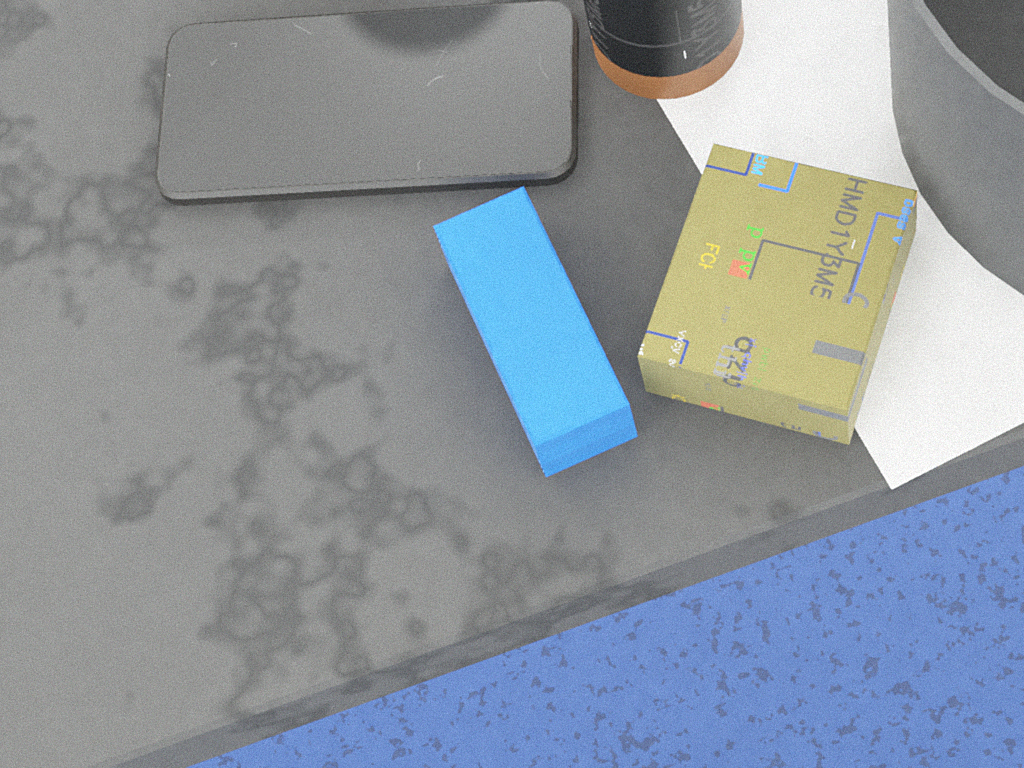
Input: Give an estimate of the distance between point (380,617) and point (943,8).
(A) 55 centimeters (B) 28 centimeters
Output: (B)
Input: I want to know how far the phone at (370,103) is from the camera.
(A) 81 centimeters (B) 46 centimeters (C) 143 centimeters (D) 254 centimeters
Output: (A)
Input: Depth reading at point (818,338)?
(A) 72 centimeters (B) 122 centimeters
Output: (A)
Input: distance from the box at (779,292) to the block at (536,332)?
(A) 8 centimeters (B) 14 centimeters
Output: (A)
